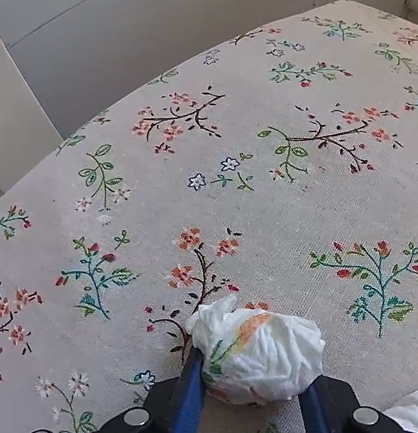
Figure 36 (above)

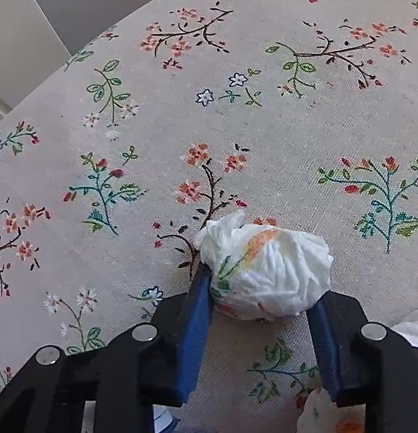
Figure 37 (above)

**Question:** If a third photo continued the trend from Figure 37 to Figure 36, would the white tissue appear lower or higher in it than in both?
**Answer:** lower

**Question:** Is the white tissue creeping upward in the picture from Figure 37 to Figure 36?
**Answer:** no

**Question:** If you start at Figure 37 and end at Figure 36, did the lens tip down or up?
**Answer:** up

